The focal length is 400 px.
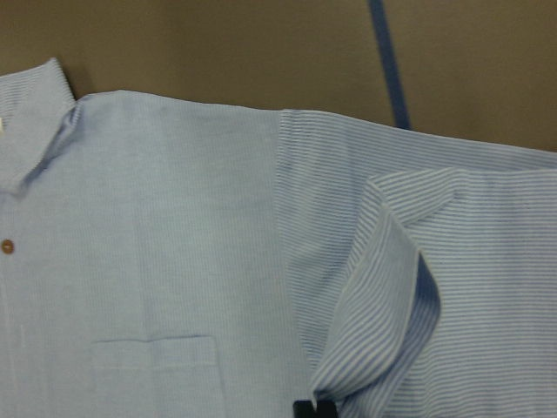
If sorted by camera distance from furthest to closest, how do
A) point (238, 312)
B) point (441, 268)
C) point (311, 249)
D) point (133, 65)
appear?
point (133, 65), point (238, 312), point (311, 249), point (441, 268)

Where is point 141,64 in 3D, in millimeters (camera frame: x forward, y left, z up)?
(330, 113, 117)

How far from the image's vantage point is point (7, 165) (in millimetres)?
354

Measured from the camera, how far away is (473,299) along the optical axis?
0.832ft

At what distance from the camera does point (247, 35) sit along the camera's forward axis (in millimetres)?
309

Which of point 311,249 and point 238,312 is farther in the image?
point 238,312

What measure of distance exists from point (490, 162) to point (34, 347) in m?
0.395

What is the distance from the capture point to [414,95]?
0.926 ft

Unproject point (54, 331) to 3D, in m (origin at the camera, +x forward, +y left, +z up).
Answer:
(0.346, 0.194, -0.107)

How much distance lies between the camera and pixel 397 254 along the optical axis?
18.3 centimetres

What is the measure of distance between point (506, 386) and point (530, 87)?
0.632 ft

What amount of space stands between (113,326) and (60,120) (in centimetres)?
17.7

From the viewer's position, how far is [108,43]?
13.25 inches

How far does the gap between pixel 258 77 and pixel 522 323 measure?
0.249 m

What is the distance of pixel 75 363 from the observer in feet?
1.115

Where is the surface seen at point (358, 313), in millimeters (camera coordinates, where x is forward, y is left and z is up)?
(175, -34, -46)

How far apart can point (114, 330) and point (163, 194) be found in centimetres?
12.0

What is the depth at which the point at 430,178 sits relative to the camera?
25.4 centimetres

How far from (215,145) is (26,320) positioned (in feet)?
0.757

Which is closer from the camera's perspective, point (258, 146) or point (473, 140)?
point (473, 140)

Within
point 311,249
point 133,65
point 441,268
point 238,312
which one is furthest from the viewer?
point 133,65

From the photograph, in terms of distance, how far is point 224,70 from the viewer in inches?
12.36

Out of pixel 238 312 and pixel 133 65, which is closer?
pixel 238 312
